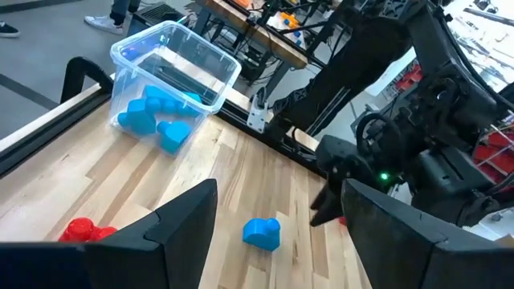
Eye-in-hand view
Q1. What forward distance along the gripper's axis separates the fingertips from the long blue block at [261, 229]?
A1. 279 mm

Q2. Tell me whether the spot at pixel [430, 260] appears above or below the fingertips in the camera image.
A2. below

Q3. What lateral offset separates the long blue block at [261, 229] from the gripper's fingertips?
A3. left by 6 mm

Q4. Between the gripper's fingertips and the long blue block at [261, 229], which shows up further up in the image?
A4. the gripper's fingertips

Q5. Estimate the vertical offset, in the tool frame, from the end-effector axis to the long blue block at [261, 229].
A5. down by 235 mm

